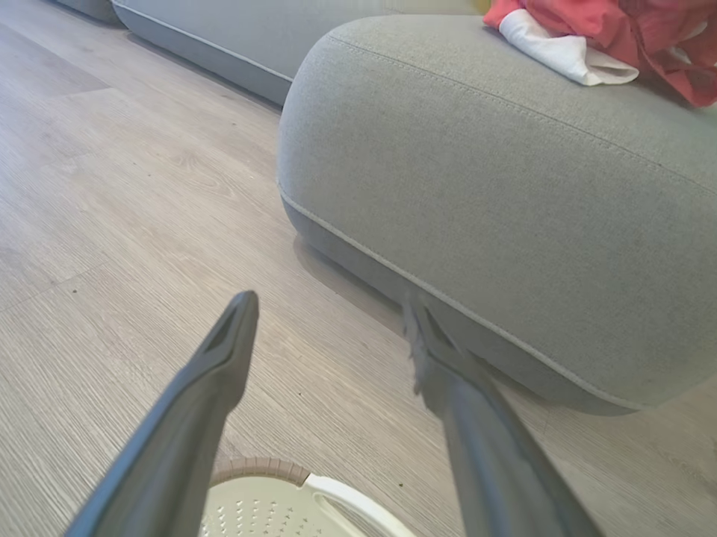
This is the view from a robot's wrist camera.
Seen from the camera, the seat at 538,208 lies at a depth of 14.0 inches.
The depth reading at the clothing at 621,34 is 14.5 inches.
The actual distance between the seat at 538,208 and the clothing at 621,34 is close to 8.2 inches.
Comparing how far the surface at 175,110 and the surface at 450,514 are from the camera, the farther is the surface at 175,110.
